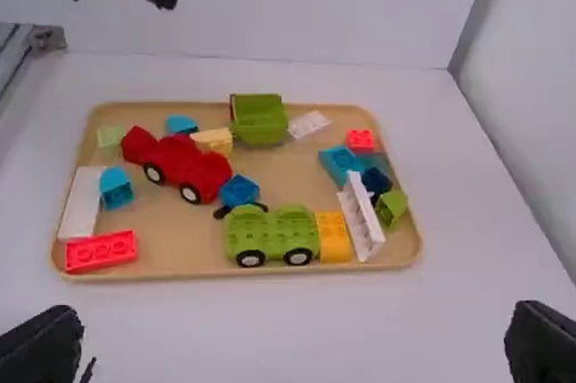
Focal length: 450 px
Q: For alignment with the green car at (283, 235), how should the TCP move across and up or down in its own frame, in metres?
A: 0.012 metres to the left, then 0.192 metres down
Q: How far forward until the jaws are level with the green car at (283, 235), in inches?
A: 12.2 inches
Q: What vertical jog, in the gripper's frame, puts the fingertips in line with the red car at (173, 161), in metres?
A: 0.142 metres down
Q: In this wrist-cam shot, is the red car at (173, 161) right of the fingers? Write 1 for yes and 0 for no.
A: 0
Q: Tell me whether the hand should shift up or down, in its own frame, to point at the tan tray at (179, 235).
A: down
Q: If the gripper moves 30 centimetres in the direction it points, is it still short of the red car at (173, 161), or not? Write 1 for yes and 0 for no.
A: 1
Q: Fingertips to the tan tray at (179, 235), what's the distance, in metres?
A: 0.395 metres
